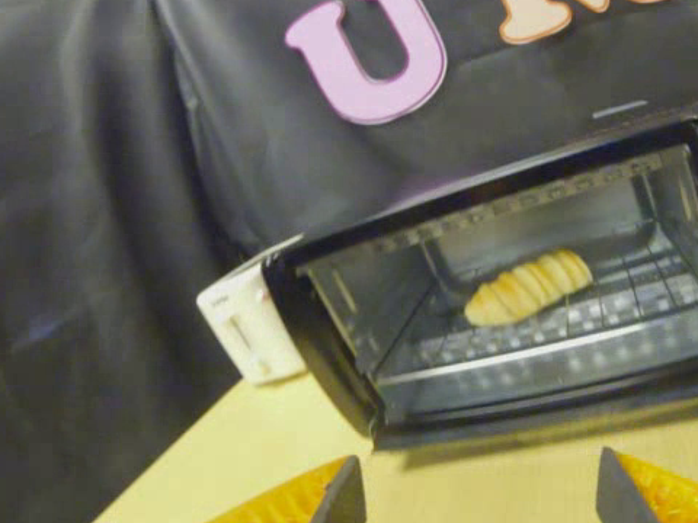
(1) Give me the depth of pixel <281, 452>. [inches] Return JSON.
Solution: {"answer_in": 18.5}
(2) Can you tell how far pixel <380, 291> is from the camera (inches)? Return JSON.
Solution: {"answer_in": 15.4}
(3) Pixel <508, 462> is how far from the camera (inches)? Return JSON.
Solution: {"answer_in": 11.8}
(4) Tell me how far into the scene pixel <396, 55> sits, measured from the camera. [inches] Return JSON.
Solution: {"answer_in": 29.6}
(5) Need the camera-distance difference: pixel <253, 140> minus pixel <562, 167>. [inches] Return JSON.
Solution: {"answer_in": 28.8}
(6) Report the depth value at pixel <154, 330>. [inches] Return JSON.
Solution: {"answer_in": 35.8}
